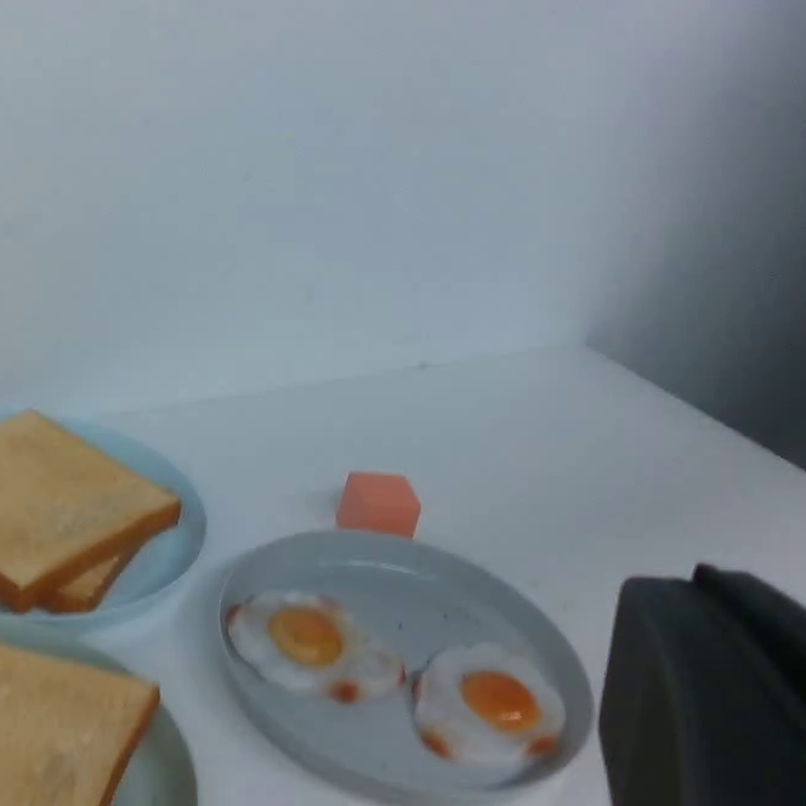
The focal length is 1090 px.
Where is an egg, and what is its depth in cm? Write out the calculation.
Location: (296, 634)
Edge pixels: (251, 597), (367, 699)
Span in the image = sqrt((367 - 251)**2 + (699 - 597)**2) = 154 px
Real span ~ 7.8 cm
Distance from the camera = focal length * real span / span in the image = 1090 * 7.8 / 154 = 55.2 cm
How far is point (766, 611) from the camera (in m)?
0.105
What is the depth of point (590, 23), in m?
0.776
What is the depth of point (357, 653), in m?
0.547
